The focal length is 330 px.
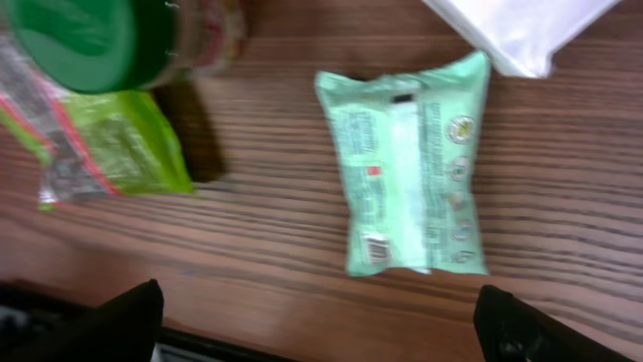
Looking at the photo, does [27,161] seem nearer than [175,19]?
No

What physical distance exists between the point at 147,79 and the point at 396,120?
0.112 meters

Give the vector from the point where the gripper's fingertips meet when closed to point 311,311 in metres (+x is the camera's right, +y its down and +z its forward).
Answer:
(-0.005, 0.072, 0.169)

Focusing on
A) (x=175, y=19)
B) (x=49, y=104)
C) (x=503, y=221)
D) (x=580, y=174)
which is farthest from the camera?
(x=49, y=104)

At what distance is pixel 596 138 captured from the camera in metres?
0.159

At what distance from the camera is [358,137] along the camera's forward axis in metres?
0.165

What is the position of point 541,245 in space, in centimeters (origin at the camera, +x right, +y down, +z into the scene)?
(12.9, 3.8, 18.8)

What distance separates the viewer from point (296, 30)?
0.180m

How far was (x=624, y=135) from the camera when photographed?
0.508ft

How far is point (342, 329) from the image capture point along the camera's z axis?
10.30 inches

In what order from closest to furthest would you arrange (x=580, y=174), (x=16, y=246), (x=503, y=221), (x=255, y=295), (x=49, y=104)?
1. (x=580, y=174)
2. (x=503, y=221)
3. (x=49, y=104)
4. (x=255, y=295)
5. (x=16, y=246)

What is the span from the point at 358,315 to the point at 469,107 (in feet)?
0.575

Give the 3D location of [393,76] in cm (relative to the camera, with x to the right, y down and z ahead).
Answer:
(3.8, -5.2, 16.5)

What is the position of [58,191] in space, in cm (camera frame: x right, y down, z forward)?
(-20.9, 1.0, 26.0)

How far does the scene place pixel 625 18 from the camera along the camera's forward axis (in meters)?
0.139

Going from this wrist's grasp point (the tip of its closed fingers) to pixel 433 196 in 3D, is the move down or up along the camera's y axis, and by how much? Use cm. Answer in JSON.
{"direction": "up", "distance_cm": 2.6}

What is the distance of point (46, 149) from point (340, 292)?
0.255 metres

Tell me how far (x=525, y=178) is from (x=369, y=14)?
121 mm

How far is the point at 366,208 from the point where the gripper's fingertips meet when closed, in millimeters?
92

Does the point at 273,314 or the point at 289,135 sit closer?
the point at 289,135

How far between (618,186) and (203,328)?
13.32 inches

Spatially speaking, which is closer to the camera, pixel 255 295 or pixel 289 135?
pixel 289 135

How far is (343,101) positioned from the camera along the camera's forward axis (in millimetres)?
163

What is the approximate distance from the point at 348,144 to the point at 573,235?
0.136 metres

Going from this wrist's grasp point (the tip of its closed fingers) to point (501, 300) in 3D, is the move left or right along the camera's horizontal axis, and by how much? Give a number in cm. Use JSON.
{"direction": "right", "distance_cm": 4.7}

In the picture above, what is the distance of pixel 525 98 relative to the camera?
16.1 centimetres

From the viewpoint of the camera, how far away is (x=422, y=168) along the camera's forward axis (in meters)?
0.160
